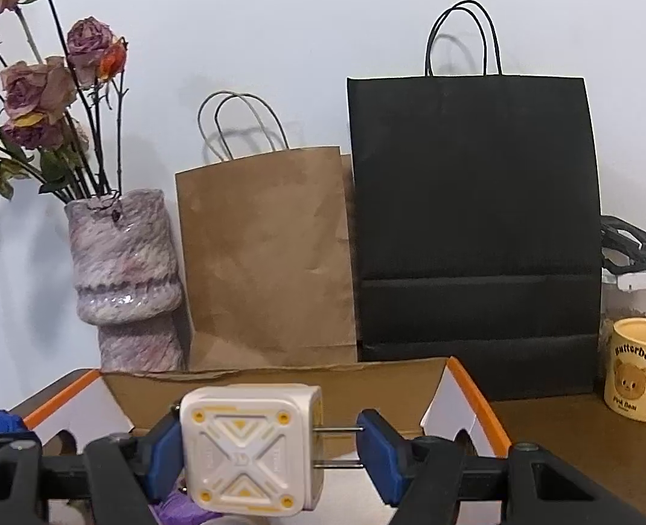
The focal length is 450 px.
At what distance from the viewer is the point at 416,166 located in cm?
41.4

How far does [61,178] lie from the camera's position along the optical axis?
45.9cm

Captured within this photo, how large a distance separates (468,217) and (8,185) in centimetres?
49.9

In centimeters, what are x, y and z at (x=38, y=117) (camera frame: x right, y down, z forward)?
(-26.9, -14.9, 35.5)

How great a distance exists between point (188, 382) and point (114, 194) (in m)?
0.222

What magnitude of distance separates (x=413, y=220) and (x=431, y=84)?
0.136 metres

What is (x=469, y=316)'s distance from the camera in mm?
418

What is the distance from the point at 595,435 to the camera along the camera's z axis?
323 mm

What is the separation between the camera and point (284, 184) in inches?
18.89

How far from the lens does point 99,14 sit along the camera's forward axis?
532 mm

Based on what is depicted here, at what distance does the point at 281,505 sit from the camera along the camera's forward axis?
0.114m

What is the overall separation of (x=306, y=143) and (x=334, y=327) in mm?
222

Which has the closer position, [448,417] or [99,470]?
[99,470]

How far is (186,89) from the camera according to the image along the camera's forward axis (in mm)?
536

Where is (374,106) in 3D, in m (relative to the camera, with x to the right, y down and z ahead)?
(0.051, -0.151, 0.415)

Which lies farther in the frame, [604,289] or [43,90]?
[604,289]

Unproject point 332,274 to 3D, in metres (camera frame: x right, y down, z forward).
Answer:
(0.011, 0.013, 0.475)

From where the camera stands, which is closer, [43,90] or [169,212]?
[43,90]

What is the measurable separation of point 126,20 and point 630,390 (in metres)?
0.751

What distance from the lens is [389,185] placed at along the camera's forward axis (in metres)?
0.419

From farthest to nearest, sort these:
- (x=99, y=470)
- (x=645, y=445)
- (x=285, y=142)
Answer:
(x=285, y=142) → (x=645, y=445) → (x=99, y=470)

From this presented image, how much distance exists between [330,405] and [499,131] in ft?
0.983

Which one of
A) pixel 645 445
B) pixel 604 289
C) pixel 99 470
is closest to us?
pixel 99 470
